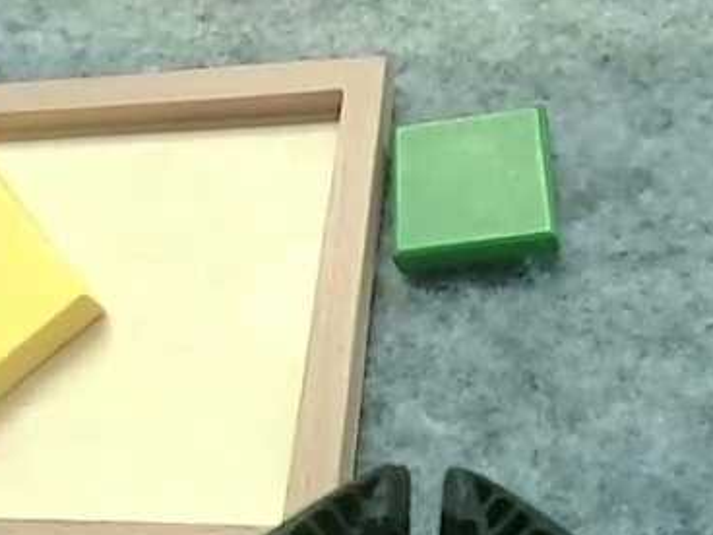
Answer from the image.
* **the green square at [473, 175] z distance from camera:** 7in
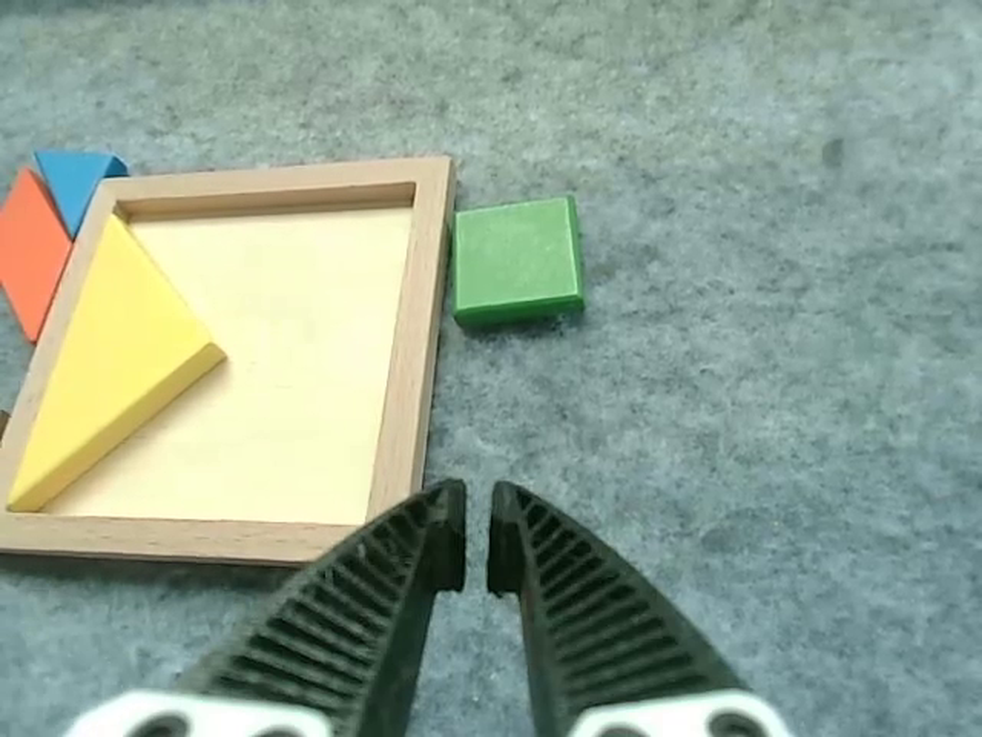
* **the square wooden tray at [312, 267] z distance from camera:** 8in
